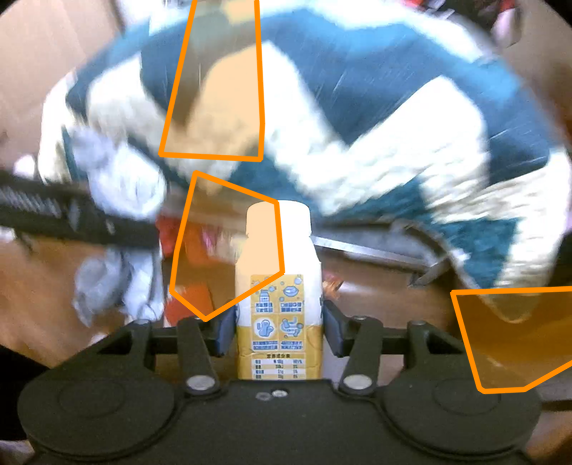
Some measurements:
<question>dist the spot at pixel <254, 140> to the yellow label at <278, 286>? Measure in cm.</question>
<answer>Around 14.9 cm.</answer>
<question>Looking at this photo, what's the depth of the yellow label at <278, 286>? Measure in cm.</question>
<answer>Around 11.8 cm.</answer>
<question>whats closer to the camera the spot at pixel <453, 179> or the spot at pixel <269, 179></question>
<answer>The spot at pixel <453, 179>.</answer>
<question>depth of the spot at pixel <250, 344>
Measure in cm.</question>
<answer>Around 11.6 cm.</answer>
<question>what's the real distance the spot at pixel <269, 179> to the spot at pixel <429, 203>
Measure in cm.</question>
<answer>Around 16.4 cm.</answer>
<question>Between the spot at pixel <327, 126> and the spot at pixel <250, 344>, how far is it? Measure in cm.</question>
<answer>Around 16.3 cm.</answer>
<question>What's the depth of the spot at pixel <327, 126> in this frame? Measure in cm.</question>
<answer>Around 18.9 cm.</answer>
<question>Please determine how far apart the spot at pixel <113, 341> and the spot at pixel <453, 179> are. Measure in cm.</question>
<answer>Around 25.8 cm.</answer>
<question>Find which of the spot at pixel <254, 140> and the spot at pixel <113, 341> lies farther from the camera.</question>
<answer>The spot at pixel <254, 140>.</answer>
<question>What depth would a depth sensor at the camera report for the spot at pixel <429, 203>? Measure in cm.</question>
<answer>Around 23.7 cm.</answer>
